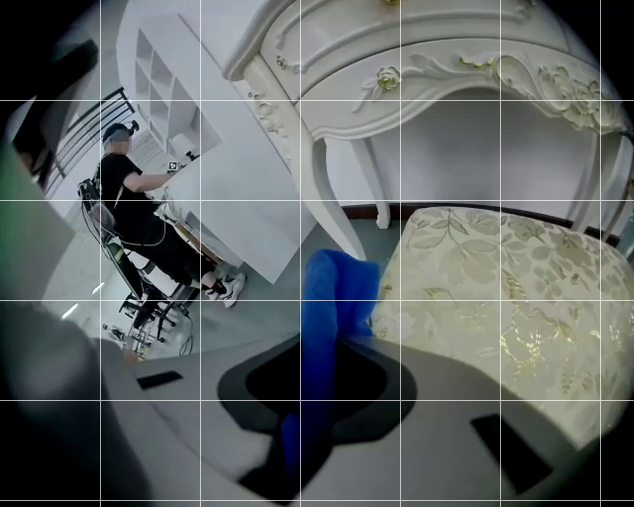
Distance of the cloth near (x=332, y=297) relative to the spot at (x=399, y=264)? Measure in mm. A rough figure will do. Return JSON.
{"result_mm": 70}
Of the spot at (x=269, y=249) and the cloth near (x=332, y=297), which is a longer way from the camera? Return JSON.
{"result": "spot at (x=269, y=249)"}
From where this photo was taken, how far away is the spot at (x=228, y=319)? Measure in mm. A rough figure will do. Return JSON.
{"result_mm": 916}
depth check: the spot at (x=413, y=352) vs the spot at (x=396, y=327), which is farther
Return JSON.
{"result": "spot at (x=396, y=327)"}
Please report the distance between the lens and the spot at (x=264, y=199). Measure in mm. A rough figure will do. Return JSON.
{"result_mm": 749}
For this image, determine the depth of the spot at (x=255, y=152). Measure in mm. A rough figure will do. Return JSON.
{"result_mm": 652}
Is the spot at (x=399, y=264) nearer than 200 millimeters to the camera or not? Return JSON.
{"result": true}
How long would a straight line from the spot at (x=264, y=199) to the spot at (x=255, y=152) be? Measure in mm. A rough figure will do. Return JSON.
{"result_mm": 256}
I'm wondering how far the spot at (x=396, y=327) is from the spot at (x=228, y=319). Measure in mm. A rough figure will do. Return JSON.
{"result_mm": 1153}
